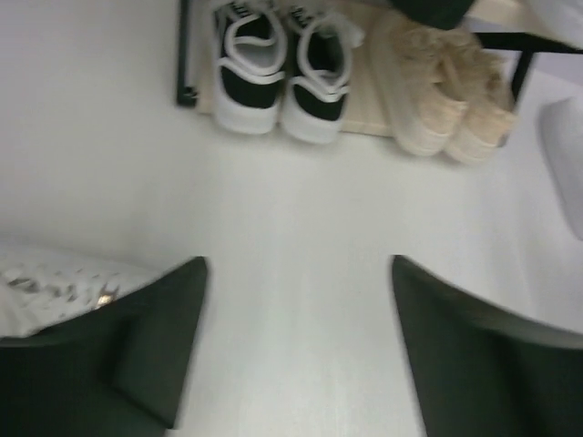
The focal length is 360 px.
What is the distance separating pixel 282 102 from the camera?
0.42 meters

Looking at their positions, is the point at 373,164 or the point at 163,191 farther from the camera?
the point at 373,164

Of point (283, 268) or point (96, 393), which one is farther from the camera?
point (283, 268)

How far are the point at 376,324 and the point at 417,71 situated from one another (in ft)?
1.07

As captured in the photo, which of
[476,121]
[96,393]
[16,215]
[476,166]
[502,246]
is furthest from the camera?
[476,166]

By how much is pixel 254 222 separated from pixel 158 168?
128 mm

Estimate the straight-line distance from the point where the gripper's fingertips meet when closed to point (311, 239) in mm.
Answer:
291

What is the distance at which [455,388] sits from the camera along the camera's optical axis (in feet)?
0.28

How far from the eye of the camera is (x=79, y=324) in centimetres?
8.1

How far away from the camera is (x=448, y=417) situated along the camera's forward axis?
0.09 metres

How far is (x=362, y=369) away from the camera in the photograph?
1.326ft

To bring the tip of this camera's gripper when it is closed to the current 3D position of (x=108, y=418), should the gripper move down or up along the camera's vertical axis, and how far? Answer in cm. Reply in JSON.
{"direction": "down", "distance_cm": 2.2}

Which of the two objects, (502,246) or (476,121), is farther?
(502,246)

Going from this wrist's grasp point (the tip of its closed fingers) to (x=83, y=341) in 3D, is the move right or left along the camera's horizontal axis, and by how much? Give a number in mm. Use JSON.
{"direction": "left", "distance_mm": 40}

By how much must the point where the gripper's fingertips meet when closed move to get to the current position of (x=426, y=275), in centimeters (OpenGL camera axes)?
(4.3, 0.0, 3.1)

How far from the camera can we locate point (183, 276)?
11.8 centimetres

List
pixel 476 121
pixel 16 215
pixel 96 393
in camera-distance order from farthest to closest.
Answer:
pixel 476 121 → pixel 16 215 → pixel 96 393

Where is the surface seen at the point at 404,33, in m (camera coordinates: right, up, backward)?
(0.154, 0.263, -0.499)

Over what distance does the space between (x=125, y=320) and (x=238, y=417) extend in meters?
0.32

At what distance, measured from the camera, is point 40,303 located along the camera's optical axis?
0.26 m

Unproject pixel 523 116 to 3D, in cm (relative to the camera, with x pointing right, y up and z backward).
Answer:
(42.4, 19.2, -65.6)

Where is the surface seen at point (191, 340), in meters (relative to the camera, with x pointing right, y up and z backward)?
(-0.037, -0.043, -0.124)

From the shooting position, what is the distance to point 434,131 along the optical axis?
45.8 cm

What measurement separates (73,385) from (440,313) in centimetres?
8.2

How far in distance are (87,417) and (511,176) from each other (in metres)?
0.67

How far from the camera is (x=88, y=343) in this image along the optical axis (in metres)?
0.07

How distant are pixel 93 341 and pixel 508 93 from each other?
57.2cm
